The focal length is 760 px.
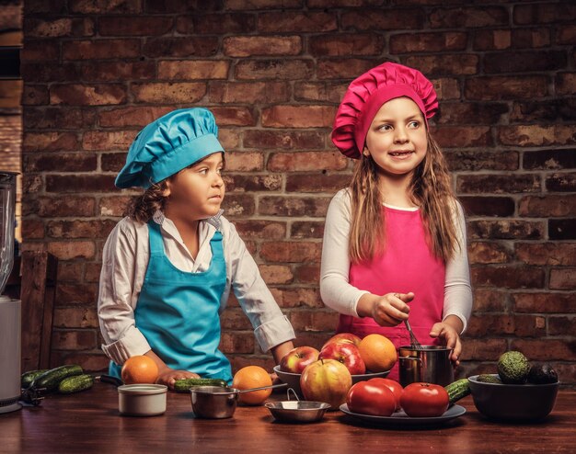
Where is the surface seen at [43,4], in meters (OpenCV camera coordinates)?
(-0.99, -0.90, 3.05)

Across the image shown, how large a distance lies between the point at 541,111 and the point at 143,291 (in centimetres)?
166

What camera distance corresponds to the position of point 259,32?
296 cm

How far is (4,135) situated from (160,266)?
4.47 feet

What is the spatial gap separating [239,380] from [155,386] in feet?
0.56

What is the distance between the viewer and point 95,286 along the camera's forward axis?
9.89 ft

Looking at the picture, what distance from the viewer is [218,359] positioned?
226cm

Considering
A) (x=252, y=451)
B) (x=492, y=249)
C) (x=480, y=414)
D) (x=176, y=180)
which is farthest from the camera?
(x=492, y=249)

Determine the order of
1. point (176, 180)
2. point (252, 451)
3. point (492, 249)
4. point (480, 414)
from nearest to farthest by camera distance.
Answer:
point (252, 451)
point (480, 414)
point (176, 180)
point (492, 249)

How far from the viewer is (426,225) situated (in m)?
2.27

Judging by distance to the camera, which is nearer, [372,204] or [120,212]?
[372,204]

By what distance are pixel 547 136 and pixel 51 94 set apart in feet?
6.38

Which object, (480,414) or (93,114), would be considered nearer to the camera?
(480,414)

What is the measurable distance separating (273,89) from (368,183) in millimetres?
817

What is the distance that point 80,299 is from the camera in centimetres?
302

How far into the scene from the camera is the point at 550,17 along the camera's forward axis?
2.86m

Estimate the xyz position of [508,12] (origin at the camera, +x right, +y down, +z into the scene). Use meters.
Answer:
(0.84, -0.82, 2.88)

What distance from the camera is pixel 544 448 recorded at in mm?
1188

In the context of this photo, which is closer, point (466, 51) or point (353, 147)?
point (353, 147)

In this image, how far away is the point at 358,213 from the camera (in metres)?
2.26

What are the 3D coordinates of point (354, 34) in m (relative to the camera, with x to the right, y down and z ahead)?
(0.26, -0.75, 2.92)

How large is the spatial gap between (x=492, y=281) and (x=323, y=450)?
1845 millimetres

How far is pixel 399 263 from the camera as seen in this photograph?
88.7 inches
